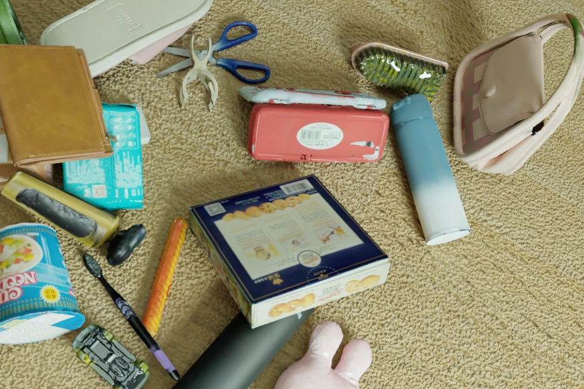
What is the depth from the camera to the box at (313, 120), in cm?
85.5
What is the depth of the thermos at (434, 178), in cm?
88.1
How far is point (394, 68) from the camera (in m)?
0.891
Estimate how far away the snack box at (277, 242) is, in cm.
73.9
